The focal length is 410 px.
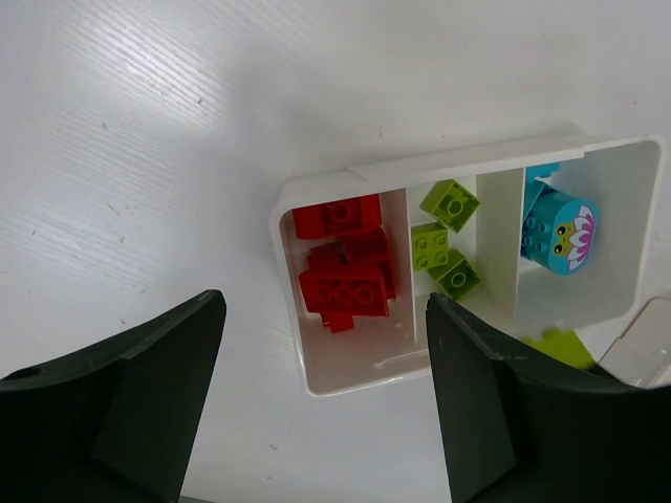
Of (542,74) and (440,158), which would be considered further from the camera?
(542,74)

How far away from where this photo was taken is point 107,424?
0.258ft

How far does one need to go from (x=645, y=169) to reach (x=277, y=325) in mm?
300

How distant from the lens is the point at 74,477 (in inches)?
2.87

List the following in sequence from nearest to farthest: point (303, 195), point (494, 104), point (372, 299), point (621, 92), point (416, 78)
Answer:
point (303, 195) → point (372, 299) → point (416, 78) → point (494, 104) → point (621, 92)

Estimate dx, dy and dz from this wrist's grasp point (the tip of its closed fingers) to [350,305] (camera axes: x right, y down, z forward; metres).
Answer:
(0.017, 0.019, 0.144)

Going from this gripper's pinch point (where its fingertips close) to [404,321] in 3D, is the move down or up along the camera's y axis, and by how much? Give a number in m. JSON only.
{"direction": "down", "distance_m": 0.035}

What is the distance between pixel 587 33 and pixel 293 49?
0.776 ft

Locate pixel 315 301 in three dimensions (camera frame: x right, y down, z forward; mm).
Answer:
(-15, 34, 303)

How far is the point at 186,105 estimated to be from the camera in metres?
0.279

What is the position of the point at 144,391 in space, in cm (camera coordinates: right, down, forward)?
(-4.3, 3.1, 9.3)

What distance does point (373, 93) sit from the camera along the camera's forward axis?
304 mm

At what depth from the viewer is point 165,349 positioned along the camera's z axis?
0.103 m

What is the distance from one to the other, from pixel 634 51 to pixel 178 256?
0.406 metres

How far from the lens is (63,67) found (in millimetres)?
256

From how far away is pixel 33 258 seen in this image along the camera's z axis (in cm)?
29.2

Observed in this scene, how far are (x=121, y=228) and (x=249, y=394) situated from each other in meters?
0.182

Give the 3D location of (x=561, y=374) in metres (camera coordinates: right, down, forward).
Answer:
(0.042, 0.022, 0.075)

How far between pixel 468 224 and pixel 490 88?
0.111 m

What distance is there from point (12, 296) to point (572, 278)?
17.68 inches

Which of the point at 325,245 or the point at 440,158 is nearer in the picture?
the point at 440,158

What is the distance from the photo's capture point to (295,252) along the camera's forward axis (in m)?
0.326

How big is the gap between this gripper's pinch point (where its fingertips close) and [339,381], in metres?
0.151

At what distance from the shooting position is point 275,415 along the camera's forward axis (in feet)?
1.277

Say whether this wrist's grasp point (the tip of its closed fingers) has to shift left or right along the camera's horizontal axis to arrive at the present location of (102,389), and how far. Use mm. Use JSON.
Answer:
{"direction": "left", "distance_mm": 38}

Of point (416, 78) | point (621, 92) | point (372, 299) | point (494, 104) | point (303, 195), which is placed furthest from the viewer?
point (621, 92)

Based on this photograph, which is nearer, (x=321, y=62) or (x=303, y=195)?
(x=303, y=195)
